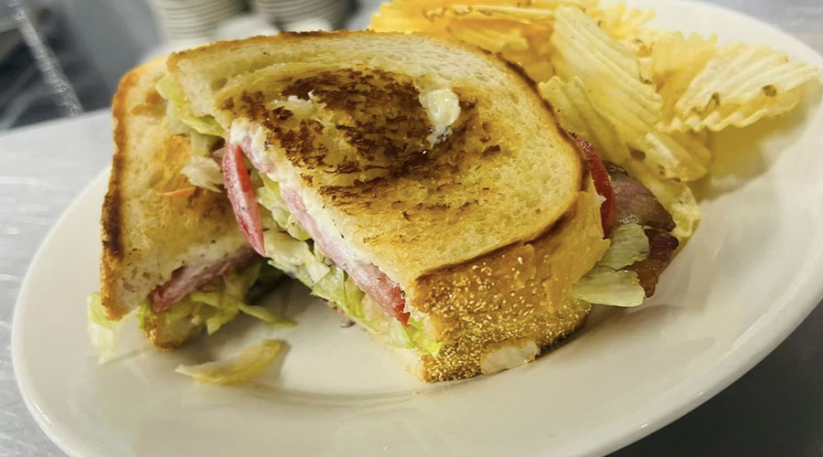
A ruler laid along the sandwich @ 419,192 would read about fifteen centimetres.
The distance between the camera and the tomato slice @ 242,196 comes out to thirty-two centimetres.
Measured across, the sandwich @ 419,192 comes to eight centimetres.
